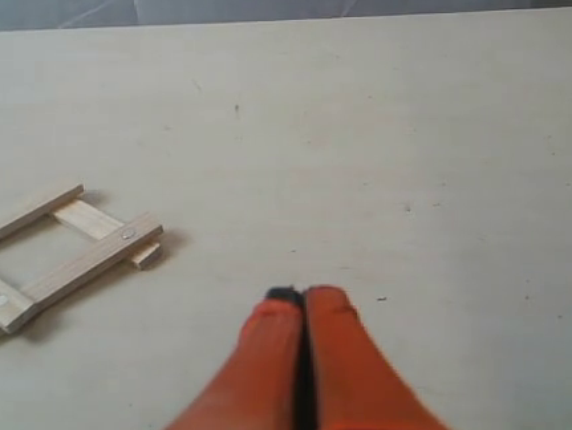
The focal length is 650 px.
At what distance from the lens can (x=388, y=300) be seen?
1.165ft

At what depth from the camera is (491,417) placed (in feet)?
0.979

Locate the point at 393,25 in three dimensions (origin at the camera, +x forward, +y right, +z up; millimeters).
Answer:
(631, 106, 187)

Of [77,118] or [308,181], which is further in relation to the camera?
[77,118]

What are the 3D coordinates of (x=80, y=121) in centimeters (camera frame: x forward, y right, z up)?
(53.1, -16.6, 7.6)

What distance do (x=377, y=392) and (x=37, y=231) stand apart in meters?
0.380

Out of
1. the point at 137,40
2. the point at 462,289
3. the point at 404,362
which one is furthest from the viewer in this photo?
the point at 137,40

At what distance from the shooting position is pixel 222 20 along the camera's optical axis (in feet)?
2.522

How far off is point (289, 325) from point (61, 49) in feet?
2.004

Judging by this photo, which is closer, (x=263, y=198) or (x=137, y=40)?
(x=263, y=198)

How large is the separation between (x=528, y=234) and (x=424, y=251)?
0.064 meters

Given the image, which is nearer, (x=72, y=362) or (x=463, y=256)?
(x=72, y=362)

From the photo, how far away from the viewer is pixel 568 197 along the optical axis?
16.07 inches

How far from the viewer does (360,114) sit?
506 millimetres

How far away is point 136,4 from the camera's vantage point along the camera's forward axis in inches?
30.23

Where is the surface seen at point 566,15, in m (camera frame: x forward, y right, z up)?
(0.616, 0.272, 0.193)

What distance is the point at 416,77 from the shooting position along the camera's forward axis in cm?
54.4

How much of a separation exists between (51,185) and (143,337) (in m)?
0.150

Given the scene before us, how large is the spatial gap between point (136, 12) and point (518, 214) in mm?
550

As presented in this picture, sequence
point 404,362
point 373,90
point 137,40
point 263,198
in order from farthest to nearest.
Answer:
1. point 137,40
2. point 373,90
3. point 263,198
4. point 404,362

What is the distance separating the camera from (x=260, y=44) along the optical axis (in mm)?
618

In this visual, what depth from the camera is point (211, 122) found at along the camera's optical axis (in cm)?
51.3

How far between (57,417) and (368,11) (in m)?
0.574
